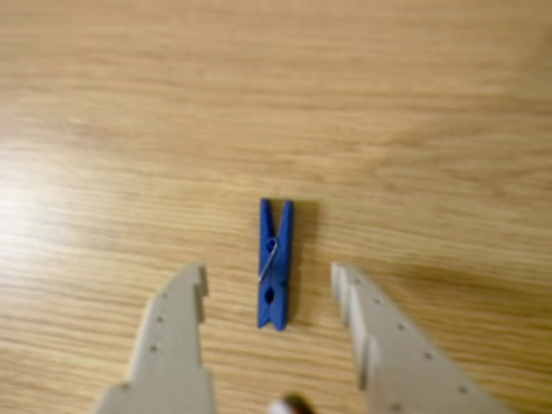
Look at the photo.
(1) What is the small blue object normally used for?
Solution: Hanging laundry on a line
(2) Depth reading at the point at (433,272)? Report lengths in centimetres. Answer in JSON.
Solution: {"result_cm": 14.9}
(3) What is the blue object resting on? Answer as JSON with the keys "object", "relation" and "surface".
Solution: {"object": "blue clothespin", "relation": "on", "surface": "wooden surface"}
(4) Camera-to-peg at (274,263) range? Report lengths in centimetres. Answer in JSON.
Solution: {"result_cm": 15.7}
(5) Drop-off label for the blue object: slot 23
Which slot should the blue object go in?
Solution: Slot 23
(6) Does the tabletop at (414,103) sit beyond the 34 centimetres mark from the camera? Answer in JSON.
Solution: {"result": false}
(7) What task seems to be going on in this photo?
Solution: The gripper seems to be moving in to pick up a blue clothespin.
